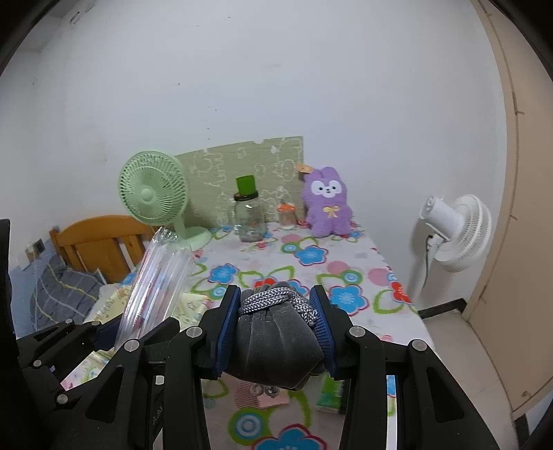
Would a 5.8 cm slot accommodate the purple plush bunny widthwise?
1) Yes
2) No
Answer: 2)
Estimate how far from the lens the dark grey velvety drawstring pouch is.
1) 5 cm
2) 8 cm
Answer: 2)
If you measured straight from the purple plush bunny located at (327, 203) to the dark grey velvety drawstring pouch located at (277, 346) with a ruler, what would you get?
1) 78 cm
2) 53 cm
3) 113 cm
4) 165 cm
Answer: 2)
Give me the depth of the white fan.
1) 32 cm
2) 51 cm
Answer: 2)
